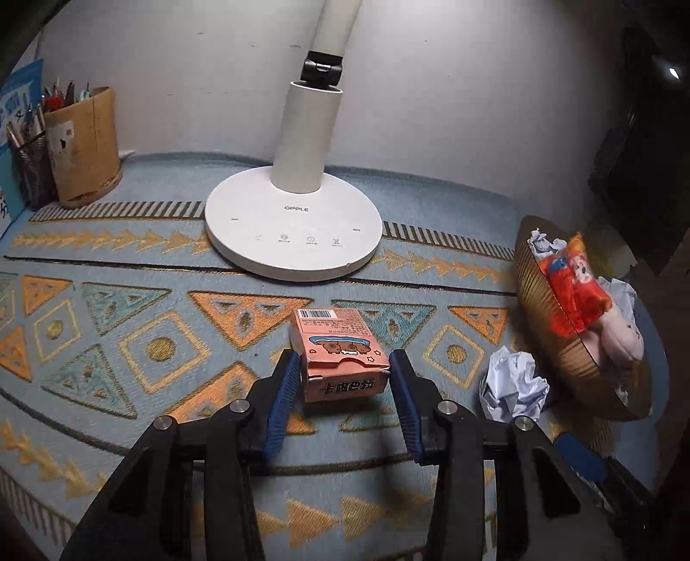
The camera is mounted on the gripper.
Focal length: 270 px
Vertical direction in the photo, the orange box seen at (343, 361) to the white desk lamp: up.
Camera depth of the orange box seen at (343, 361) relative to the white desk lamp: closer.
